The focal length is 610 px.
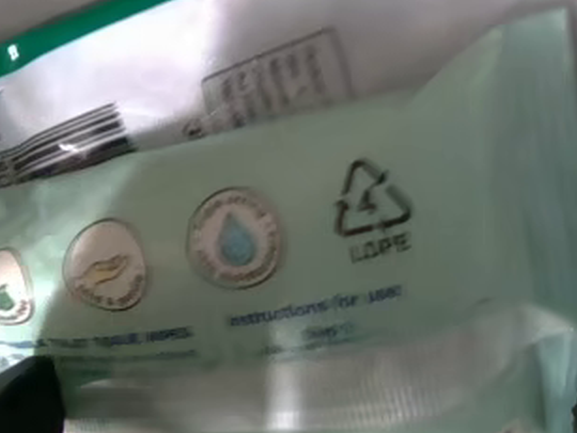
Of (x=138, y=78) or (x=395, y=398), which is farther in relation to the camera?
(x=138, y=78)

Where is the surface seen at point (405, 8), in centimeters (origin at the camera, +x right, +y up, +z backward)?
(1.7, 2.9, -8.4)

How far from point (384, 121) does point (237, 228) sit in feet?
0.074

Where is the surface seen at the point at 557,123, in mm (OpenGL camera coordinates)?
(34, 12, -75)

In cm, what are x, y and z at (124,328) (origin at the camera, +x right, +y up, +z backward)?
(-2.2, -1.5, -8.5)

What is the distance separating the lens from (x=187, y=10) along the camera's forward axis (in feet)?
0.311

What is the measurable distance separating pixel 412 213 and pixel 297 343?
0.072 ft

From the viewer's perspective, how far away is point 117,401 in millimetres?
91

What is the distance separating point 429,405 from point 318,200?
0.030 meters

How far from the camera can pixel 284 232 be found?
0.076 meters

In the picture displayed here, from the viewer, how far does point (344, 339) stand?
0.077m

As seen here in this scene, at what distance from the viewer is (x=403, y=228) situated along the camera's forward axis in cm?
7.3

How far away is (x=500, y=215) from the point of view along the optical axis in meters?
0.072

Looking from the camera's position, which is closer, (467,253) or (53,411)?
(467,253)

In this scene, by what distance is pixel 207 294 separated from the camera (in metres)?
0.080

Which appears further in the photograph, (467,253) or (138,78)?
(138,78)

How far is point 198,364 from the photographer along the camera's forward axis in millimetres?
83

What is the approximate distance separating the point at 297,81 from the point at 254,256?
0.094 feet

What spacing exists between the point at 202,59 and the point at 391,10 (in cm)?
3.0

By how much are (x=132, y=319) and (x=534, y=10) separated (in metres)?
0.068

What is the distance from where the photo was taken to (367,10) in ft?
0.281
